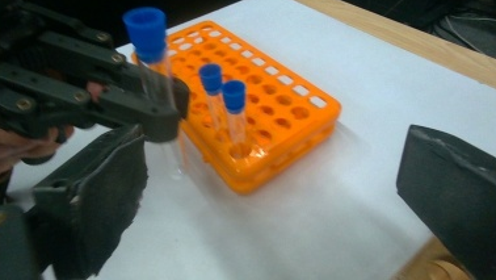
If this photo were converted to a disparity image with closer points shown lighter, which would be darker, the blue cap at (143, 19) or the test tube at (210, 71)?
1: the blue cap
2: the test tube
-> 2
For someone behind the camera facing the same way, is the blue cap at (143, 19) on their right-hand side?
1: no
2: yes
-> 1
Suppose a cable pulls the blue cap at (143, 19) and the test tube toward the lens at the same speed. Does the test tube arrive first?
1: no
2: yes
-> 1
